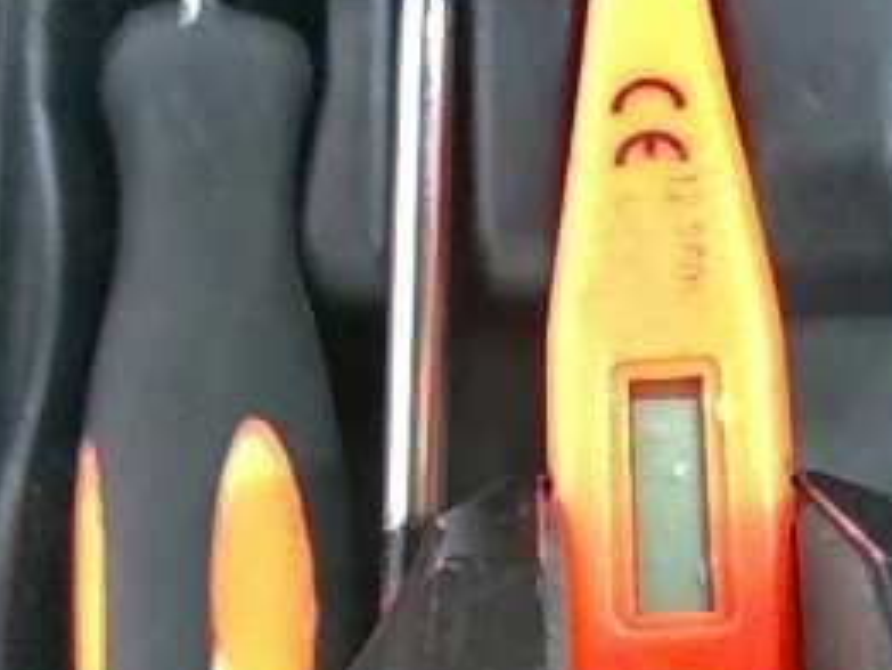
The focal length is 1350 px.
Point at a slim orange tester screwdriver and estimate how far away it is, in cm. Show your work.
Position in the image: (664, 552)
Endpoints: (548, 454), (790, 446)
Size in the image = sqrt((790 - 548)^2 + (454 - 446)^2) = 242 px
Real size ≈ 1.7 cm
Distance from the camera = focal length * real size / size in the image = 1350 * 1.7 / 242 = 9.5 cm
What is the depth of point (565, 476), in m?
0.092
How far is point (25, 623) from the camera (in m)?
0.111
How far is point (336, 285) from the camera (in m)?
0.114
